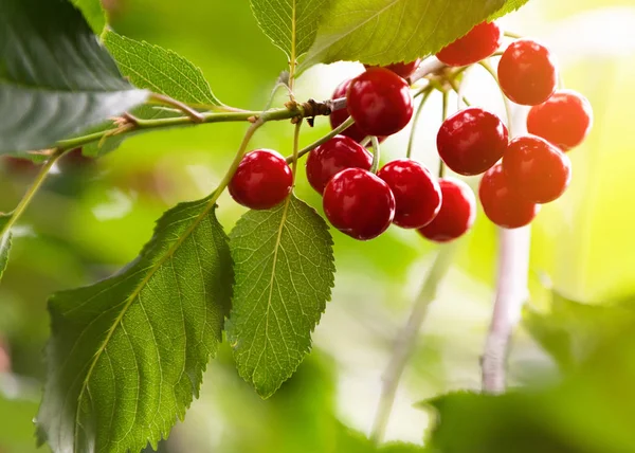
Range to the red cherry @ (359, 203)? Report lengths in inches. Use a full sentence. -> From the viewpoint of this photo, the red cherry @ (359, 203) is 11.8 inches away.
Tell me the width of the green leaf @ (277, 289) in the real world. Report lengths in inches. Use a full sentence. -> For the green leaf @ (277, 289), the width is 1.1 inches.
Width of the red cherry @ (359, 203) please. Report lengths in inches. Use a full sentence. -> To fit around the red cherry @ (359, 203), the fingers should spread 0.8 inches.
